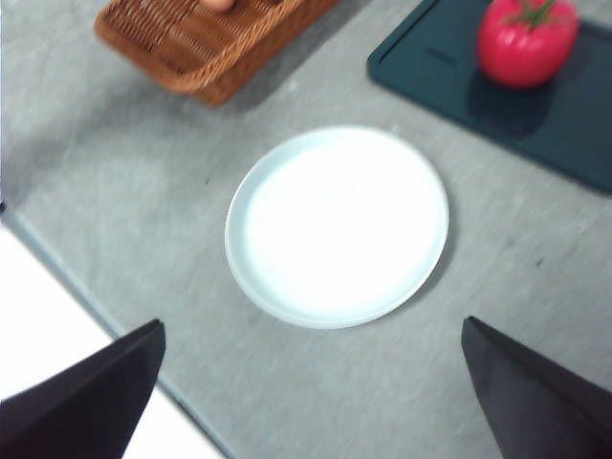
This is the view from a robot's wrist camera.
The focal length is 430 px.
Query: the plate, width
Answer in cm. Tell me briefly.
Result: It measures about 18.8 centimeters.
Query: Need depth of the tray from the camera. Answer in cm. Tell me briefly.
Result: I'd estimate 37.3 centimeters.
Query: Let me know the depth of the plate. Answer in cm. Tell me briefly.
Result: Roughly 37.1 centimeters.
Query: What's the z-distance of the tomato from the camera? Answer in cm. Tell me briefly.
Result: That's 34.3 centimeters.
